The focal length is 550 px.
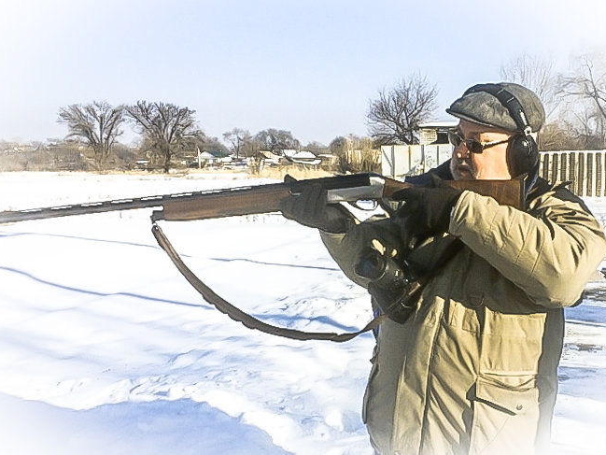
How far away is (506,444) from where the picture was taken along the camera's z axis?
5.29ft

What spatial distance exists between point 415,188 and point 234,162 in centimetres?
1925

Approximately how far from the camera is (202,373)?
4026mm

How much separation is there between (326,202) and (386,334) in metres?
0.55

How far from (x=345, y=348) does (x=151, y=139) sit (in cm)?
1265

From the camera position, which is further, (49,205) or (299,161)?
(49,205)

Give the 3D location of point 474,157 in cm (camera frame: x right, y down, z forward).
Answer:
(57, -23, 182)

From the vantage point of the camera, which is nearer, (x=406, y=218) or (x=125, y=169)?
(x=406, y=218)

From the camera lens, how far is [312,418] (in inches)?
127

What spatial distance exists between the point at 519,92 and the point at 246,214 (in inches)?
47.8

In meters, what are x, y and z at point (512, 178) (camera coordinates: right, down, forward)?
(0.68, -0.16, 1.77)

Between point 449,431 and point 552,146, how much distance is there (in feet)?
53.6

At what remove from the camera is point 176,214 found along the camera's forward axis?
245 cm

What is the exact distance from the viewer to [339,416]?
128 inches

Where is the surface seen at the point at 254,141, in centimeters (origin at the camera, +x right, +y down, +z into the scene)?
(-122, -215, 1380)

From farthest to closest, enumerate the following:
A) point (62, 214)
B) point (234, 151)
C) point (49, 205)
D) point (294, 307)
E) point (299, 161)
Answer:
1. point (234, 151)
2. point (49, 205)
3. point (294, 307)
4. point (299, 161)
5. point (62, 214)

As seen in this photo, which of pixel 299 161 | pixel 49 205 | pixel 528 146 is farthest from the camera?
pixel 49 205

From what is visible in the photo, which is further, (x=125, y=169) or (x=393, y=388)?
(x=125, y=169)

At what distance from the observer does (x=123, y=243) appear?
10.2 meters

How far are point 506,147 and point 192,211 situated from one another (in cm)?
134

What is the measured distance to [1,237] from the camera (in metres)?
10.2

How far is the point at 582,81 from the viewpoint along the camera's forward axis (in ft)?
30.9

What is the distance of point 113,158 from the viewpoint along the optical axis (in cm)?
1653
